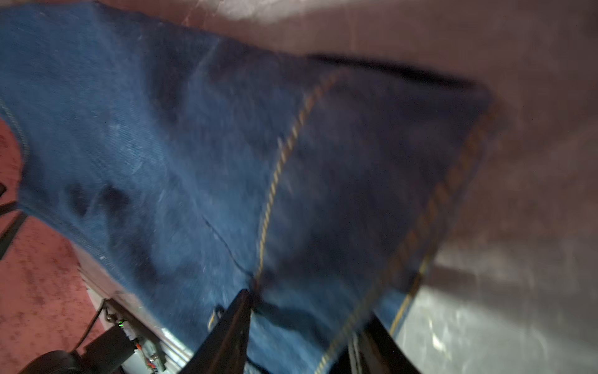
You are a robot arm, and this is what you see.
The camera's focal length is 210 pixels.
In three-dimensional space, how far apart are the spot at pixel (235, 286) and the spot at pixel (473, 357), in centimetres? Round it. ~11 cm.
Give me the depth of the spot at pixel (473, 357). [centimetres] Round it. ~9 cm.
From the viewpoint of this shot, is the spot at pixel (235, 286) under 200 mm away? Yes.
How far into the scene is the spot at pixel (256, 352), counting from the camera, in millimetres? ~103 mm.
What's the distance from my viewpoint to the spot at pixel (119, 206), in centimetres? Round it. ~16 cm.
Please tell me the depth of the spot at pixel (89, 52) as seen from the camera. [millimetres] ~118 mm.
